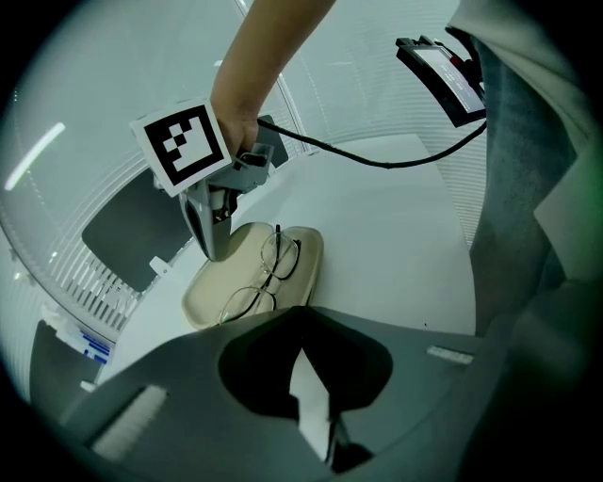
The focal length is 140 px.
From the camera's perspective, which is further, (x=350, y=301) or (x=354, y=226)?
(x=354, y=226)

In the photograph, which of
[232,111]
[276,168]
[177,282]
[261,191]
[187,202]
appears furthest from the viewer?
[276,168]

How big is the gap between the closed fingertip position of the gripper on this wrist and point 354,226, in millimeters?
118

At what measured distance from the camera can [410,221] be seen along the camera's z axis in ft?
0.500

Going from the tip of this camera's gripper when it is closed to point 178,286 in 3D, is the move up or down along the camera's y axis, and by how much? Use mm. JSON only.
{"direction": "down", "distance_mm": 55}

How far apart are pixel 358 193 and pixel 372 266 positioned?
152 mm

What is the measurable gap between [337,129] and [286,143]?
290 mm

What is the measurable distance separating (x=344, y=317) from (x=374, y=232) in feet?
0.386

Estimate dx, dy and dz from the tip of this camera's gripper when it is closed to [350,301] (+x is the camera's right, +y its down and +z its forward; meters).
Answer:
(0.035, 0.005, 0.008)

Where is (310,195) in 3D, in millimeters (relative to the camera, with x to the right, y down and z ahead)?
(18, -89, 295)

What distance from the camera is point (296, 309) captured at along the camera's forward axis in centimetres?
9.9

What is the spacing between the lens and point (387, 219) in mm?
169

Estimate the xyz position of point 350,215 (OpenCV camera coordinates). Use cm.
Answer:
(7.3, -3.3, 20.3)

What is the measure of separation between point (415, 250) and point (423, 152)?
39.0 centimetres

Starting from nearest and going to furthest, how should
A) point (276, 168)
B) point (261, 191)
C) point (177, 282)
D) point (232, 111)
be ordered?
1. point (232, 111)
2. point (177, 282)
3. point (261, 191)
4. point (276, 168)

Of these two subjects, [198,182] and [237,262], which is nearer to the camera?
[198,182]

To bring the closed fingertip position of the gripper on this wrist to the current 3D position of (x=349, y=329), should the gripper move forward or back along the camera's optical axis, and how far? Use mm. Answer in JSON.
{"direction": "back", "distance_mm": 44}

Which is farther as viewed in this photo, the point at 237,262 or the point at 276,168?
the point at 276,168

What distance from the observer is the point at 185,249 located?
0.360 m

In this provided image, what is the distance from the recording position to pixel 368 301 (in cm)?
11.2

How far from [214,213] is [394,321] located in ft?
0.642

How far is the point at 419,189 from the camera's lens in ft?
0.611

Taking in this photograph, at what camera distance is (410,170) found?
233 mm

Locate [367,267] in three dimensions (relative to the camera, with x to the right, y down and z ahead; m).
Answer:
(0.067, 0.031, 0.135)

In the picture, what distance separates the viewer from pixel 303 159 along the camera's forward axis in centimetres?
57.1

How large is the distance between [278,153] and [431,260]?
0.692 metres

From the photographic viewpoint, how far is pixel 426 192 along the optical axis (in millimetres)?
176
